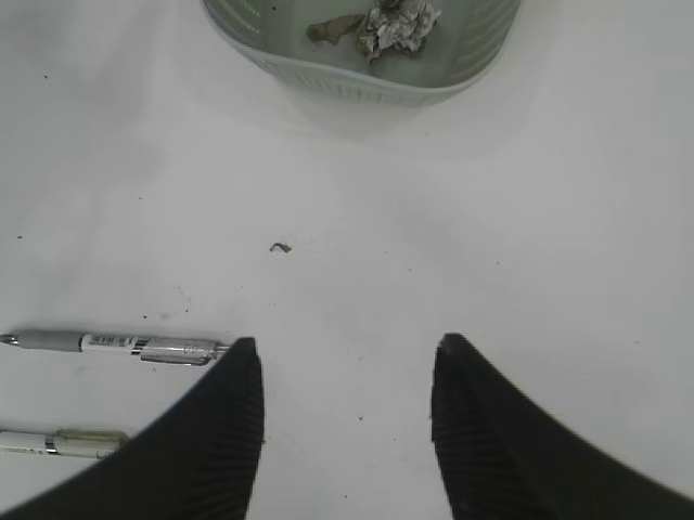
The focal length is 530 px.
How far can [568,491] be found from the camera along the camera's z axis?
64 millimetres

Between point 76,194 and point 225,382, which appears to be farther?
point 76,194

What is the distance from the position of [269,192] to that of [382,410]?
0.516 feet

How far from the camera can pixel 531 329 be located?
340 millimetres

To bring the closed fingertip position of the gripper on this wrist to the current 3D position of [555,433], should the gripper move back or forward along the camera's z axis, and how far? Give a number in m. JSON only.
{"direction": "back", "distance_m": 0.042}

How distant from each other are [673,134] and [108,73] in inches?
14.11

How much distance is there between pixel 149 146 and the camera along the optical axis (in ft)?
1.118

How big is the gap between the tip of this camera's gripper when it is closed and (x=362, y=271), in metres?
0.220

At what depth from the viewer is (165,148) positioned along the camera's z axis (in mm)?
341

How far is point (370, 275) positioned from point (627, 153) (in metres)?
0.179

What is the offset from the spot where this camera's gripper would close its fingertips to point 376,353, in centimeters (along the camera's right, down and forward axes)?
(1.9, 4.8, 22.0)

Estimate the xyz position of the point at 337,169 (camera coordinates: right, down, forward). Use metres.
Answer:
(-0.007, -0.045, 0.340)

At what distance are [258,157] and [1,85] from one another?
170 mm

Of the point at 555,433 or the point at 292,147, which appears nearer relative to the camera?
the point at 555,433

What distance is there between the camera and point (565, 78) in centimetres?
33.7

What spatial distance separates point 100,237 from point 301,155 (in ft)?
0.457

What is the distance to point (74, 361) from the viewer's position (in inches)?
13.53

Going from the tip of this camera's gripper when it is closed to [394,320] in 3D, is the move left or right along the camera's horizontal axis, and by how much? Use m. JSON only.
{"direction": "right", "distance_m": 0.030}

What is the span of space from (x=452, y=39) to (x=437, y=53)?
1.2 centimetres

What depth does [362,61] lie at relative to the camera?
1.098 ft

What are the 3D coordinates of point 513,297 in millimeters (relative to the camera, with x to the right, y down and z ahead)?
(105, 37, 340)

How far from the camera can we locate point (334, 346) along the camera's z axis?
0.341 meters

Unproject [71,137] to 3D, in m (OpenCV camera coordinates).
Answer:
(-0.177, -0.065, 0.341)

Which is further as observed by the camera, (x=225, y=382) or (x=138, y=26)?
(x=138, y=26)

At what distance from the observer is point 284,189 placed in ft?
1.117
